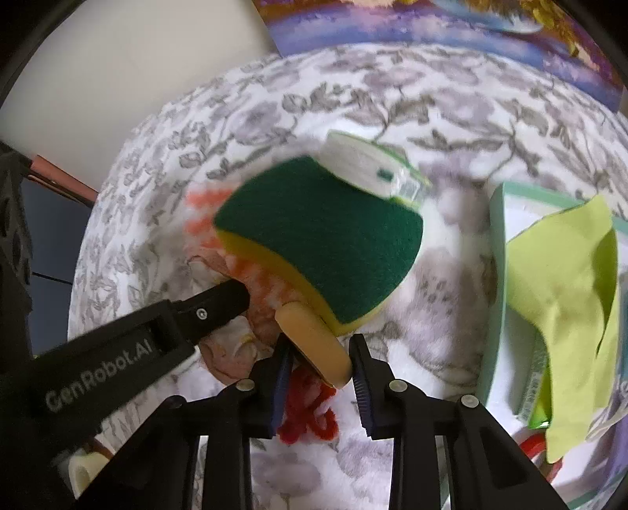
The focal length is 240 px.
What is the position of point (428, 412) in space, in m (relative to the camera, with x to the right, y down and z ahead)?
(0.034, 0.042, 0.060)

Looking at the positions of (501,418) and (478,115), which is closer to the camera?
(501,418)

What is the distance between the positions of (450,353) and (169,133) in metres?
0.473

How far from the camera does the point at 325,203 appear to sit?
0.113 m

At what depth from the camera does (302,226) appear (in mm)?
110

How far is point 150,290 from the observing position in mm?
215

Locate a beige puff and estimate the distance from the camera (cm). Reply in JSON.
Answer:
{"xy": [314, 337], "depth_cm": 9.9}

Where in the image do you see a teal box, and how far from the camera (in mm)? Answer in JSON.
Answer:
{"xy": [501, 288], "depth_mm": 97}

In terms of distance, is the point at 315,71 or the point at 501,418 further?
the point at 315,71

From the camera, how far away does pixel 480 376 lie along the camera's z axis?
4.29 inches

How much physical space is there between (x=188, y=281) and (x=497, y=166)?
0.906 feet

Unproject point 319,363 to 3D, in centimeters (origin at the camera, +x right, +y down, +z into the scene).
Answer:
(0.0, 3.7, 9.7)

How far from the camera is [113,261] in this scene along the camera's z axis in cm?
26.6

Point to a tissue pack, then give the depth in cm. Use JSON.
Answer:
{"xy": [365, 164], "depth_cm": 10.1}

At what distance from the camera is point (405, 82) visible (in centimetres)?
17.2

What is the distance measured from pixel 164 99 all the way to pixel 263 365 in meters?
0.625

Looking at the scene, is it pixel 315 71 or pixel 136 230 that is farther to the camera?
pixel 136 230

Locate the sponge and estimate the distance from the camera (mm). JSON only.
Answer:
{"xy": [322, 235], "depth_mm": 107}

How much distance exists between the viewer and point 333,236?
106mm

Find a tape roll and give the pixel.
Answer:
(82, 474)

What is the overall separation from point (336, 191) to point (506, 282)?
0.098 meters

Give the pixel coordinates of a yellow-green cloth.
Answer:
[565, 283]

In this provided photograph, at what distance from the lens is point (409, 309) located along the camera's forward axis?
0.447 ft
